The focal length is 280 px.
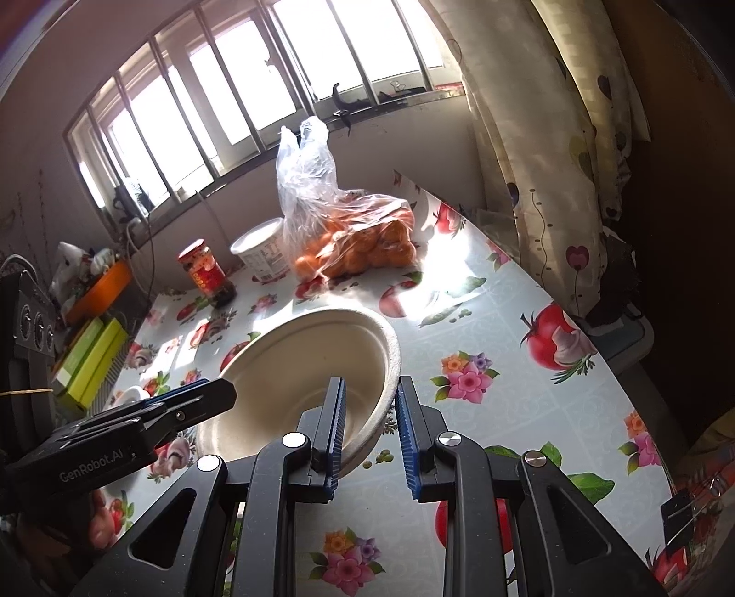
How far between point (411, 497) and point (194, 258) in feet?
1.690

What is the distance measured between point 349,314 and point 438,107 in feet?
2.002

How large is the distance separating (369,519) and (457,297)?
0.244 meters

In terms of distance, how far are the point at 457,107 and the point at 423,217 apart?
1.118 ft

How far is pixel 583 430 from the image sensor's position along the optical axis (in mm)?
153

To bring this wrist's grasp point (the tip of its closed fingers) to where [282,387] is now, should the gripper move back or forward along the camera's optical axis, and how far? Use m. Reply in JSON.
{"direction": "forward", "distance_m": 0.060}

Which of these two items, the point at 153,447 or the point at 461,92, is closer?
the point at 153,447

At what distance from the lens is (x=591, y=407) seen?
0.160 meters

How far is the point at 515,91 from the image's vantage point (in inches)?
10.98

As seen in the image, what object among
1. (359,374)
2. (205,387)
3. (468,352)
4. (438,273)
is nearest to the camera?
(205,387)

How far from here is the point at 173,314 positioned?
0.620m

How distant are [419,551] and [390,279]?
0.322 metres

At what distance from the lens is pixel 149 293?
716mm

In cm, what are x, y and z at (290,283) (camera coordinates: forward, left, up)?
(48.7, 13.7, 5.2)

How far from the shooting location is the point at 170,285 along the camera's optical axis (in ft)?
2.325

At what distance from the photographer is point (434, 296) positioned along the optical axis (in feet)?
1.074

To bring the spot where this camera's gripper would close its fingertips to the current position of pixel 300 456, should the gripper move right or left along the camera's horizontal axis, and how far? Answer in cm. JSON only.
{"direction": "left", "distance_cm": 2.1}

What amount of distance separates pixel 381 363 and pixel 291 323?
73mm

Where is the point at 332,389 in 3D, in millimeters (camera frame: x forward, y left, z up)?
(109, 14, -31)

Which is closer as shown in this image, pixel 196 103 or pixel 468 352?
pixel 468 352

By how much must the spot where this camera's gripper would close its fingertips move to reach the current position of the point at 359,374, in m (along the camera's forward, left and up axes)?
(0.043, 0.006, -0.002)

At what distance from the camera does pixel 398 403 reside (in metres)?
0.107

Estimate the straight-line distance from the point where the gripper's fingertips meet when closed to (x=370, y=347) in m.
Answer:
0.038

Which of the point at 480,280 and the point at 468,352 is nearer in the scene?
the point at 468,352

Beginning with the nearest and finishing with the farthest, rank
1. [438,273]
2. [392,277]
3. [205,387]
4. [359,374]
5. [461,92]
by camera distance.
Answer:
[205,387]
[359,374]
[438,273]
[392,277]
[461,92]

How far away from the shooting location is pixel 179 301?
2.181 feet

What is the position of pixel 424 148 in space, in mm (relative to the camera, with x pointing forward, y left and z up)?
(567, -134, 381)
